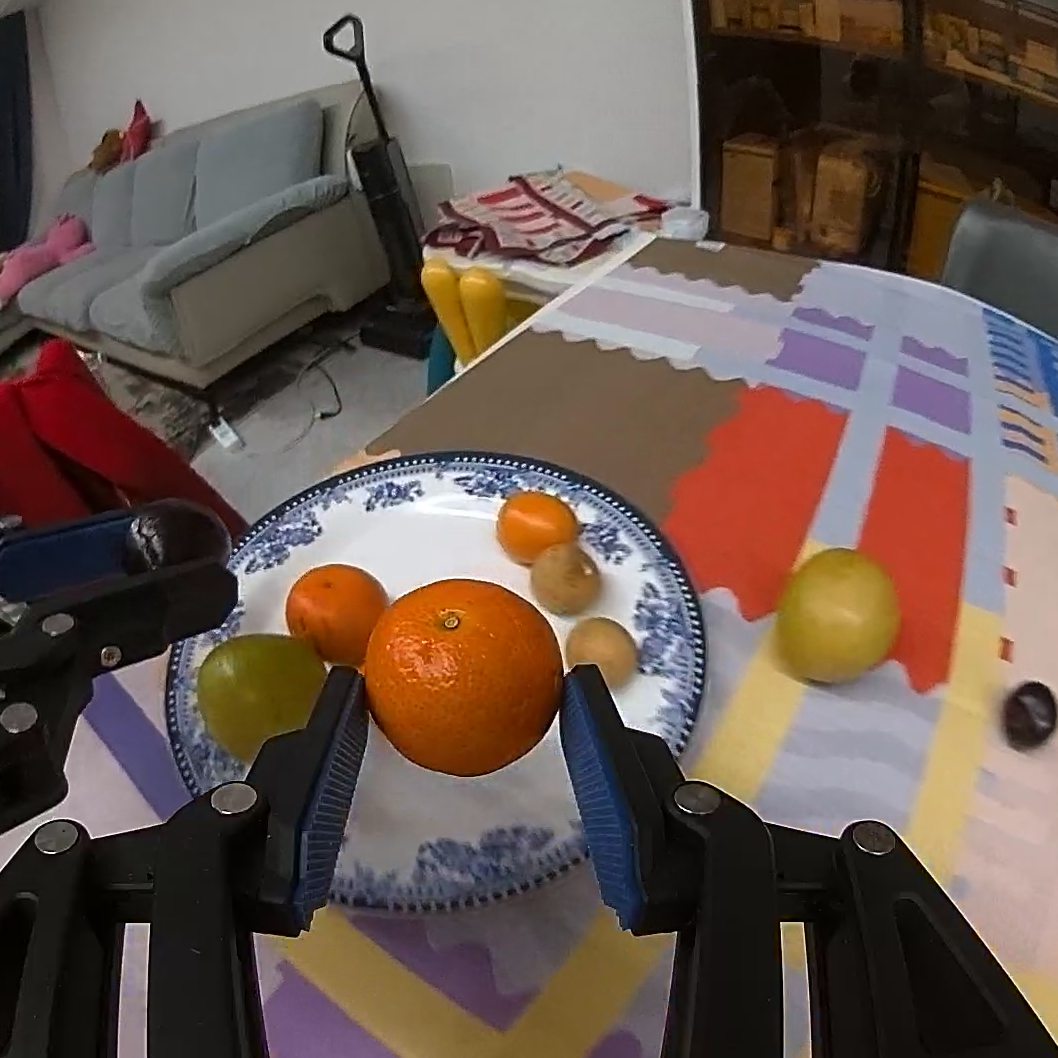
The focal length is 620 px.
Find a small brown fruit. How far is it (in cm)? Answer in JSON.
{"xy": [567, 584], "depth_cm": 23.2}
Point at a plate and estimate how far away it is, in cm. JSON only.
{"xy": [429, 841], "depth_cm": 17.8}
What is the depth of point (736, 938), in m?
0.051
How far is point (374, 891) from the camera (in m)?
0.163
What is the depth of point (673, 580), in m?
0.238
